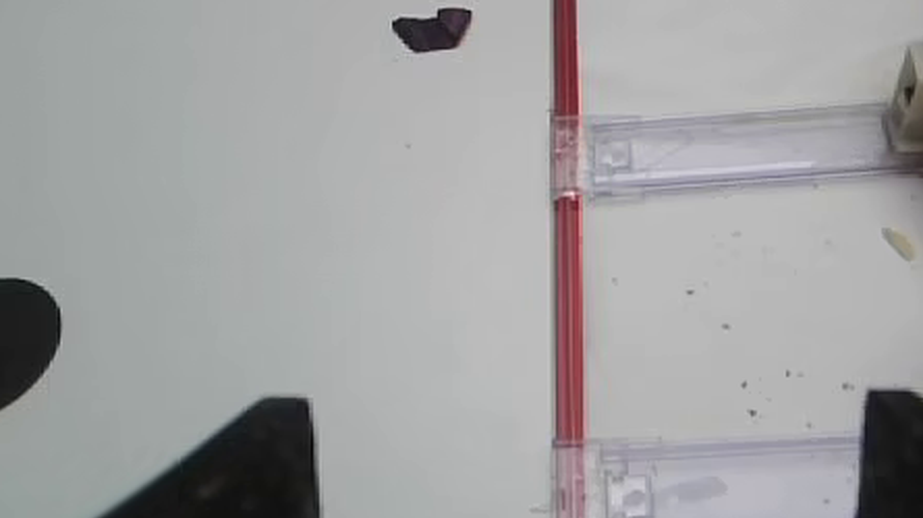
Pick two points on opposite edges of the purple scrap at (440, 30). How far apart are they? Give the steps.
True span ≈ 3.2 cm
Edge pixels: (399, 39), (470, 24)
Apparent span = √((470 − 399)² + (39 − 24)²) = 73 px
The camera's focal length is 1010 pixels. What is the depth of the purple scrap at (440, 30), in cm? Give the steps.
Distance = focal length × true span ÷ apparent span = 1010 × 3.2 ÷ 73 = 44.3 cm
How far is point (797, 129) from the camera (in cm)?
40.5
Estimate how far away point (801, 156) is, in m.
0.398
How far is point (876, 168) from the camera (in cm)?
39.1
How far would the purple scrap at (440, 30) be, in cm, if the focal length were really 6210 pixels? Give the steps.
Distance = focal length × true span ÷ apparent span = 6210 × 3.2 ÷ 73 = 272.2 cm
